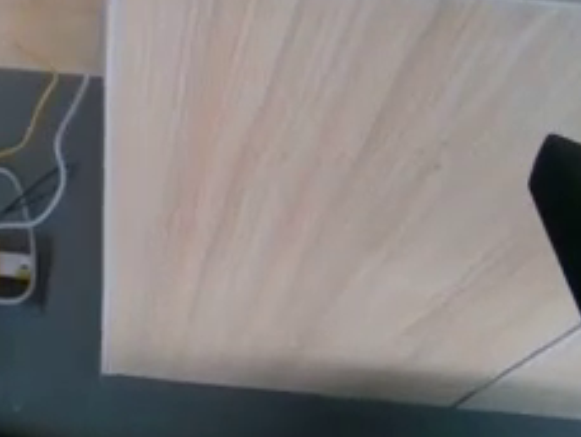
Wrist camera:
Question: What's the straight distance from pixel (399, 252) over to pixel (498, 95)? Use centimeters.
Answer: The distance is about 21.4 centimetres.

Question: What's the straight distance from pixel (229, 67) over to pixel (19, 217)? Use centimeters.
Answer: The distance is about 70.4 centimetres.

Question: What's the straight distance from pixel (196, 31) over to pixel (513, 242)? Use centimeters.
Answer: The distance is about 33.9 centimetres.

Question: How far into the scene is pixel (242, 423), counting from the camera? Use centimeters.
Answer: It's about 106.1 centimetres away.

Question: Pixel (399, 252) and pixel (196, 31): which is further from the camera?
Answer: Pixel (399, 252) is the more distant one.

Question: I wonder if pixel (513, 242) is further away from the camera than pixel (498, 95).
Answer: Yep.

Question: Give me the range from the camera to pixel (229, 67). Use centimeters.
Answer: It's 46.4 centimetres away.

